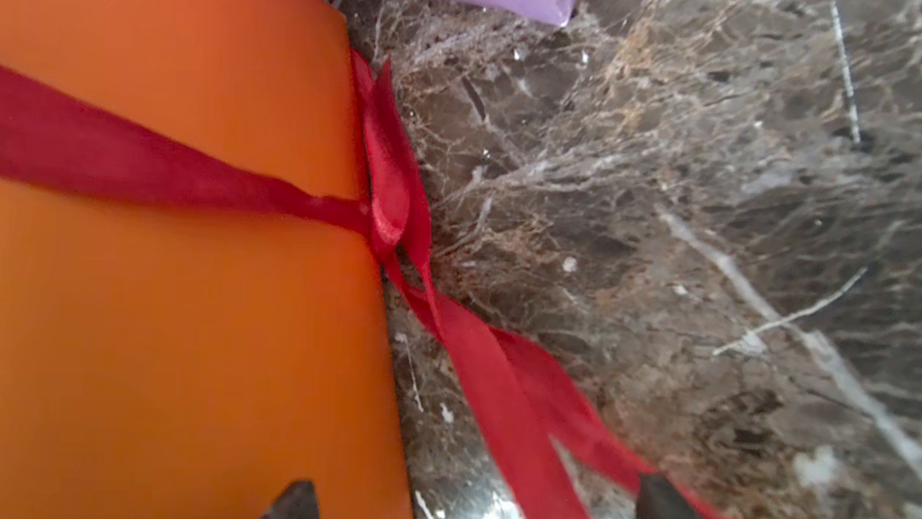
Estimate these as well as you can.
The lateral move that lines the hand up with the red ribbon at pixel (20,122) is 76 mm to the left.
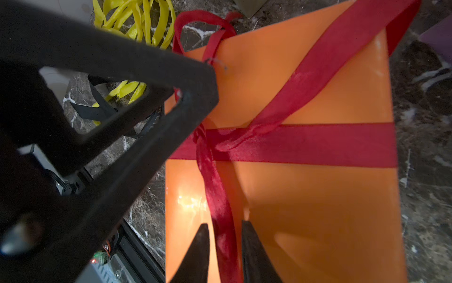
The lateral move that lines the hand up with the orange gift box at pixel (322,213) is 50 mm to the right.
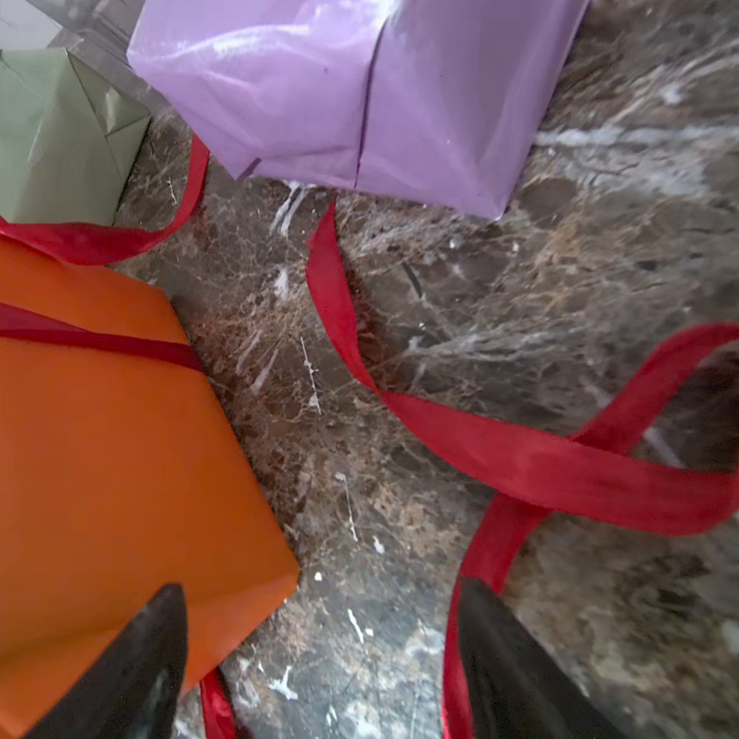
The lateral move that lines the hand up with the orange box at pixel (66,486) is 74 mm to the left.
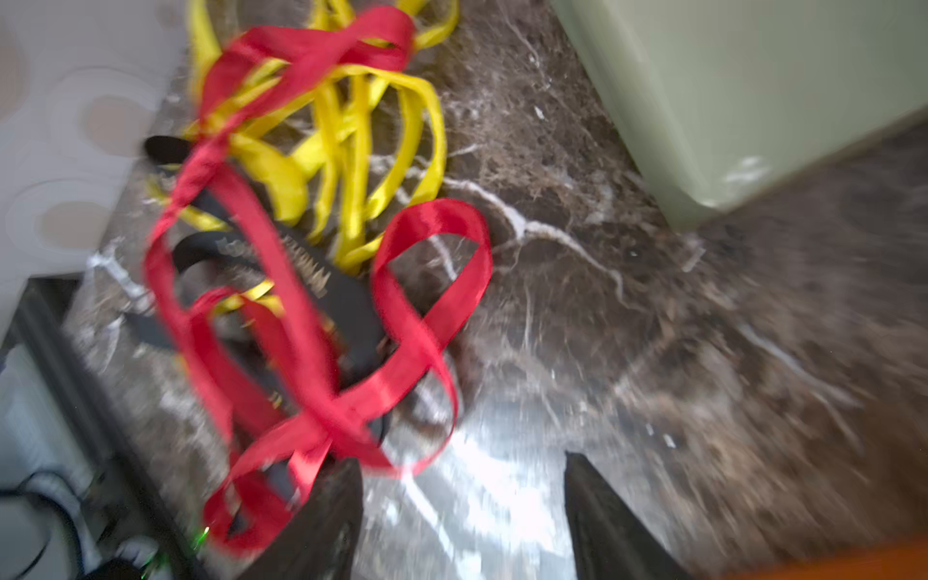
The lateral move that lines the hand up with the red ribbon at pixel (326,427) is 77 mm to the left.
